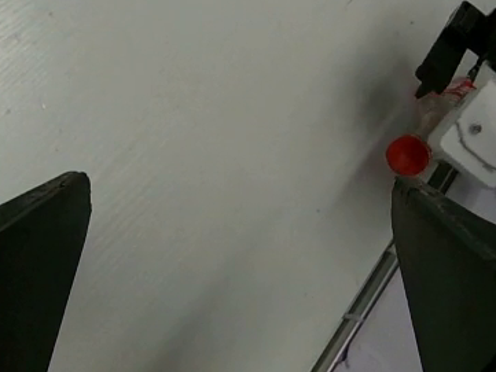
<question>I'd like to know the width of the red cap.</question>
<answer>3.1 cm.</answer>
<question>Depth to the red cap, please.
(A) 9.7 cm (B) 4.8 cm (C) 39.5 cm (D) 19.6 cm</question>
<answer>(C) 39.5 cm</answer>
